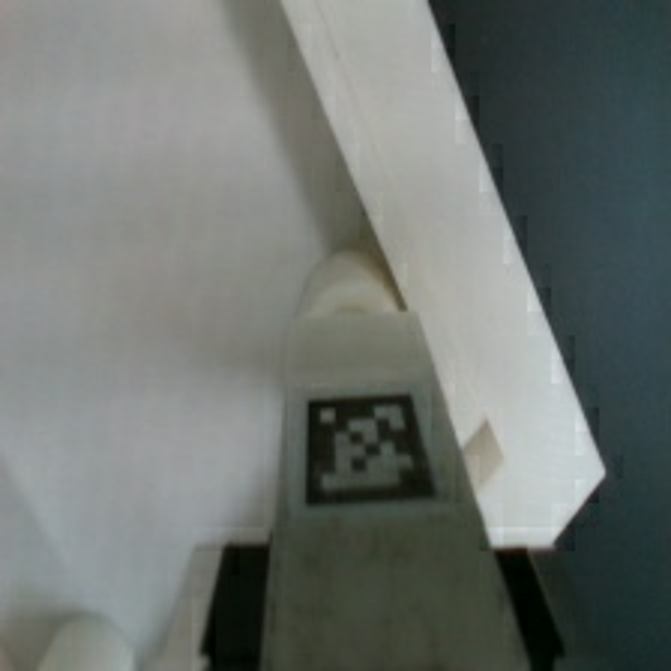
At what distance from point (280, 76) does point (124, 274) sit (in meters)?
0.058

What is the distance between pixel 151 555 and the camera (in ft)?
0.510

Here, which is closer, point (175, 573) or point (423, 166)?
point (423, 166)

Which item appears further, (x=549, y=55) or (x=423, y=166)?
(x=549, y=55)

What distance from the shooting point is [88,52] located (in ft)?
0.439

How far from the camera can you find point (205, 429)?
150mm

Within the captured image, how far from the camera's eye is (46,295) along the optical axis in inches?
5.69

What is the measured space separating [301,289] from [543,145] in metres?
0.075

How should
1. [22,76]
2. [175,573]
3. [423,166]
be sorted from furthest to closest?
[175,573] > [22,76] > [423,166]

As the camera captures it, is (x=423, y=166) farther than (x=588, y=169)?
No

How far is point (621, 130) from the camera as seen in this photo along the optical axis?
138 millimetres

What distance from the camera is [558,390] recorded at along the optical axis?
0.120 meters

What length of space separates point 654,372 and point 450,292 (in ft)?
0.260

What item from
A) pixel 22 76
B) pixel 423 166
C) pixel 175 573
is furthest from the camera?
pixel 175 573

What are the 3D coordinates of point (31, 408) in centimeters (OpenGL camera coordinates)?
(-9.8, -1.4, -15.0)

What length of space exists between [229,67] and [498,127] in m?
0.078

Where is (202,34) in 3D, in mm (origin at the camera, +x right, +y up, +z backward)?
(-39, 47, -133)

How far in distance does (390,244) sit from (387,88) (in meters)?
0.020

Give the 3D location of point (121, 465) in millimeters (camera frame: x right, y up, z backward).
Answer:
(-70, -24, -152)

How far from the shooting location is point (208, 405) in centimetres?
14.9

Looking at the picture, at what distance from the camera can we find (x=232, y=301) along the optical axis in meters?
0.144

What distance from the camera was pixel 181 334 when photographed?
146 mm
